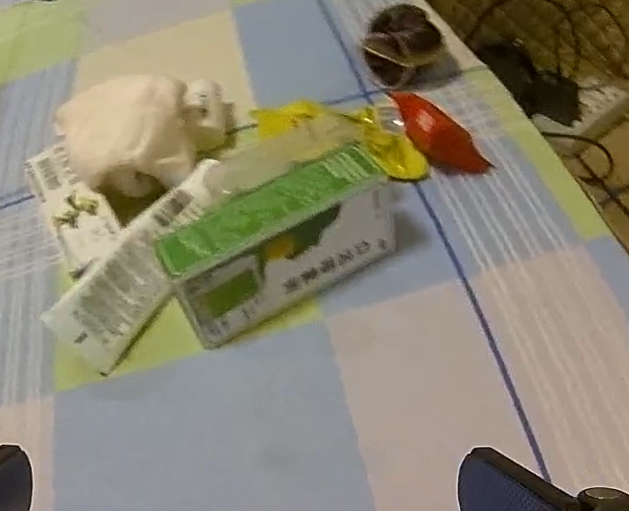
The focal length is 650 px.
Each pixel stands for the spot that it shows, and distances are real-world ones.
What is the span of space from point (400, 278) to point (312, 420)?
0.092 m

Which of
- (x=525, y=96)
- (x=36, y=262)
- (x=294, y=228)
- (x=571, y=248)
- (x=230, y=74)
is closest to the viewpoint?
(x=294, y=228)

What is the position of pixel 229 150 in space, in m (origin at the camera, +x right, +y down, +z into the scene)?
(-0.057, -0.071, 0.443)

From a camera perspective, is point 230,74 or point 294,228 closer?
point 294,228

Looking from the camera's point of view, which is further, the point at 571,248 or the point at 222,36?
the point at 222,36

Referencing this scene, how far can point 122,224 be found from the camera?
39.5 centimetres

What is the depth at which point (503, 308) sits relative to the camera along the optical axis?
328 mm

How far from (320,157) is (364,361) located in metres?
0.105

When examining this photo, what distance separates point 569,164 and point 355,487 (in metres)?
0.659

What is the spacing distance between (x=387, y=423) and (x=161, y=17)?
0.447 metres

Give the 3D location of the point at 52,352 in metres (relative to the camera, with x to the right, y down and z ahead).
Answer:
(-0.147, 0.054, 0.351)

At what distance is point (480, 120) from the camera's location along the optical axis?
0.425 metres

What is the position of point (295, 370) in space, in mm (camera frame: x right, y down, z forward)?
(-9, 56, 322)

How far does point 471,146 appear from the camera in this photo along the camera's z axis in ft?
1.251

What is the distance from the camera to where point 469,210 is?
0.374 m

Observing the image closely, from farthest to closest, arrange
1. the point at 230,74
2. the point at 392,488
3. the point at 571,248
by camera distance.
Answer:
the point at 230,74
the point at 571,248
the point at 392,488

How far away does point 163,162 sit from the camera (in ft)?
1.256

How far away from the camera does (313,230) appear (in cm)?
31.9

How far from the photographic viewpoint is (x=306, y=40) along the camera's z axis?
51.3cm

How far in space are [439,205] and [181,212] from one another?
14.8cm

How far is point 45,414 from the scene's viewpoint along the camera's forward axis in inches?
12.77

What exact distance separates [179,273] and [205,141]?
161mm

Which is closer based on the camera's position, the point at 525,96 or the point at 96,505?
the point at 96,505
